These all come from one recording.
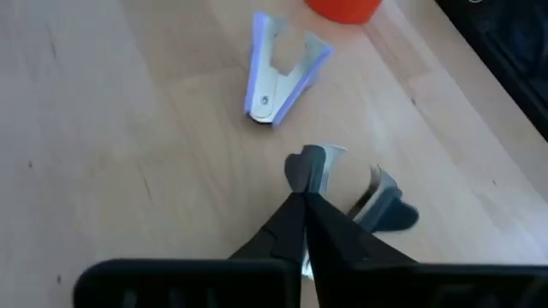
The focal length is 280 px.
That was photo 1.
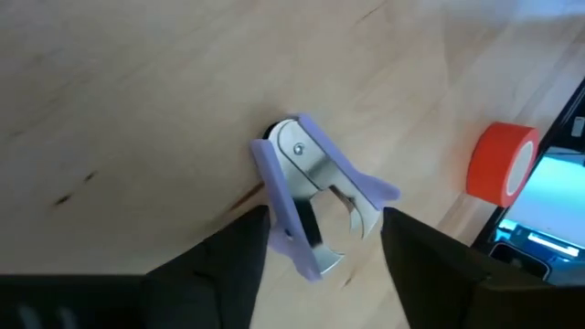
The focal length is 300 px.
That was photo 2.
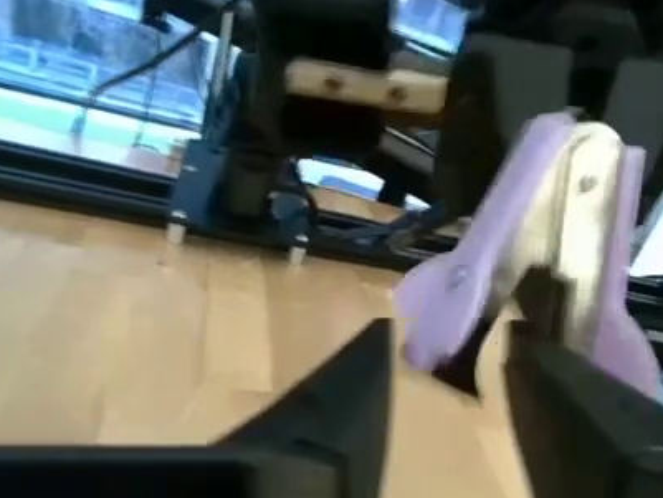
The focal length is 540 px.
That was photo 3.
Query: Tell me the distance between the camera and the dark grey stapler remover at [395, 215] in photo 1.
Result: 139 mm
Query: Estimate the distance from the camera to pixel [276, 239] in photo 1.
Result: 68 mm
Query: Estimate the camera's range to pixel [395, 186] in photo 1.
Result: 147 mm
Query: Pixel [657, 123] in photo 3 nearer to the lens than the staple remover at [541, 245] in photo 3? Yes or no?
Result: No
